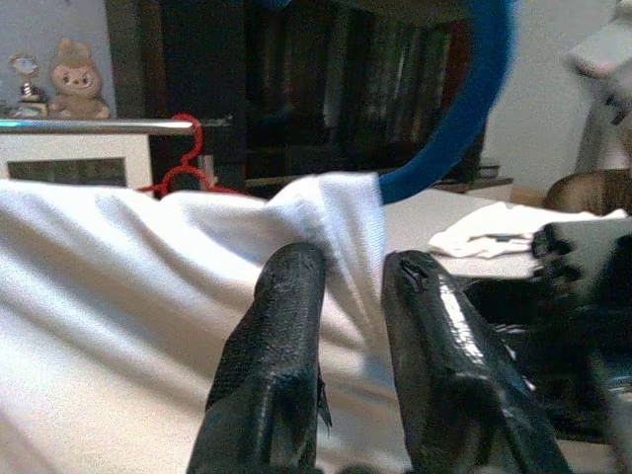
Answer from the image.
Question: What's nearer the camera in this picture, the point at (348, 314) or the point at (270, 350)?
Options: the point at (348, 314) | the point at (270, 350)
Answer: the point at (270, 350)

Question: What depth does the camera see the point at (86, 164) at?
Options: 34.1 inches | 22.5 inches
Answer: 34.1 inches

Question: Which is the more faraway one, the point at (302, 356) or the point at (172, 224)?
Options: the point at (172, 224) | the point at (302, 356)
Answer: the point at (172, 224)

